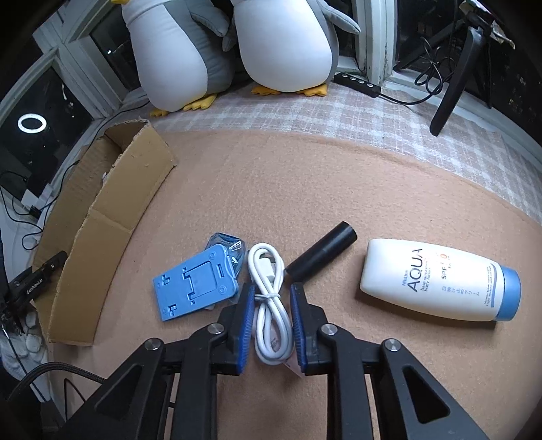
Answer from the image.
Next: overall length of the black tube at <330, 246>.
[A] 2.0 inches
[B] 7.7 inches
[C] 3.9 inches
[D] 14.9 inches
[A] 2.0 inches
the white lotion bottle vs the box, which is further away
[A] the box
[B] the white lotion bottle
[A] the box
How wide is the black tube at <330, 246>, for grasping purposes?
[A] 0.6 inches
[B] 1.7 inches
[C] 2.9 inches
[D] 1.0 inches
[A] 0.6 inches
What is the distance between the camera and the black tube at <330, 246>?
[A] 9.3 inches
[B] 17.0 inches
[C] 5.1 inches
[C] 5.1 inches
